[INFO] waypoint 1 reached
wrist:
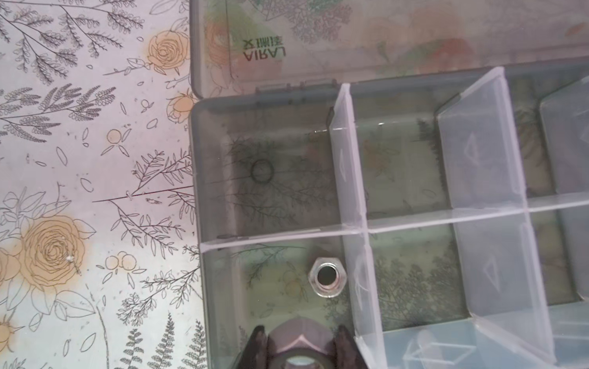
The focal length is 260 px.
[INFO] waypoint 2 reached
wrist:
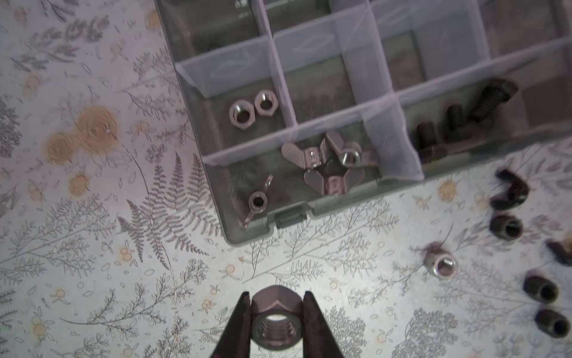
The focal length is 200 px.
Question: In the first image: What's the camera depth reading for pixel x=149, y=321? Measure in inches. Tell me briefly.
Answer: The scene depth at pixel x=149, y=321 is 6.6 in.

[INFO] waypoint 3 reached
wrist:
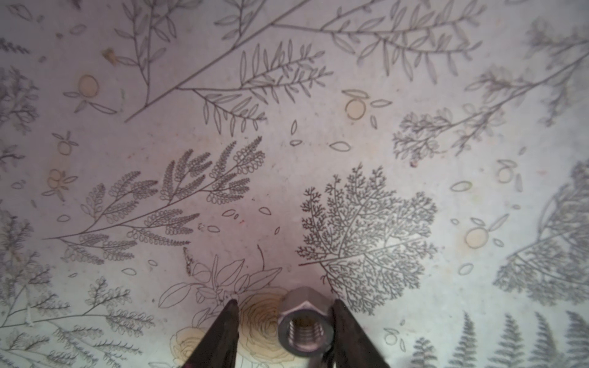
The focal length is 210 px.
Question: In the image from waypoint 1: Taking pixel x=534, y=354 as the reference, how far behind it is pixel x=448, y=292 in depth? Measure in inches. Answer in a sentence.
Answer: Measured from the camera, pixel x=448, y=292 sits behind pixel x=534, y=354 by 2.0 in.

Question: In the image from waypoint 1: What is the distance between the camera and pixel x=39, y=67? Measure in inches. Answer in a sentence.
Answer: From where the picture was taken, pixel x=39, y=67 is about 7.3 in away.

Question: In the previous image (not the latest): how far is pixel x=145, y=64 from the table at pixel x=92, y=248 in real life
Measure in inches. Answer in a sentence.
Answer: The Euclidean distance from the table at pixel x=92, y=248 to pixel x=145, y=64 measures 7.2 in.

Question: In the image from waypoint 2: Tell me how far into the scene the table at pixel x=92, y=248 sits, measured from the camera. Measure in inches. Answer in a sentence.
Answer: The table at pixel x=92, y=248 is at a depth of 8.1 in.

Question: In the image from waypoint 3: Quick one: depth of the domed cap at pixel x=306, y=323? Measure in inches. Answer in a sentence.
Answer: The distance between the lens and the domed cap at pixel x=306, y=323 is 3.8 in.

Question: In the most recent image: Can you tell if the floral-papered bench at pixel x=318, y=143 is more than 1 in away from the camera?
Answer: Yep.

